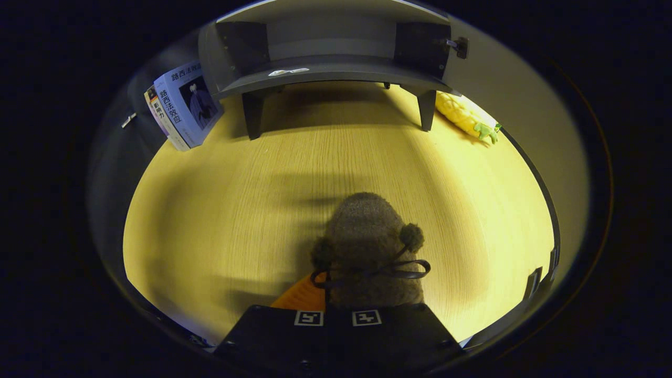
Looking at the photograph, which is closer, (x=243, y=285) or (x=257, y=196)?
(x=243, y=285)

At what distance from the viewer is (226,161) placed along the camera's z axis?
239 millimetres

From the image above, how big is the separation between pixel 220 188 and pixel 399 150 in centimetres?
27.8

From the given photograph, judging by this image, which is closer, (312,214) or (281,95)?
(312,214)

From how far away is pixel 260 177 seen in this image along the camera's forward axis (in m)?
0.218

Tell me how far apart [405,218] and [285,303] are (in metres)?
0.159

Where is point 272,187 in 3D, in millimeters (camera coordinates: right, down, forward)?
(-87, -13, 209)

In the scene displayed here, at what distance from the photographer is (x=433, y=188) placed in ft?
0.690

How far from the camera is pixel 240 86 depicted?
0.506 ft

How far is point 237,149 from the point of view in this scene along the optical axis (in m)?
0.252

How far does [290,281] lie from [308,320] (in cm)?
10.3

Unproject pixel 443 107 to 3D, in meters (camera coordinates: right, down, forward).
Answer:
(0.227, -0.224, 0.280)

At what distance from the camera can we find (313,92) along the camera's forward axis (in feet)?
1.168

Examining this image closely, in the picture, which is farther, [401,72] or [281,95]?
[281,95]

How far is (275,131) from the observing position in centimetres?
27.2

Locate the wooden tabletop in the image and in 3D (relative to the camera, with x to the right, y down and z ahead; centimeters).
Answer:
(236, 210), at (-13.2, 2.1, 19.1)

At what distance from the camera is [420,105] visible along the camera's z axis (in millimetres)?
236

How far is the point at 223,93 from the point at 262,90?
68 mm
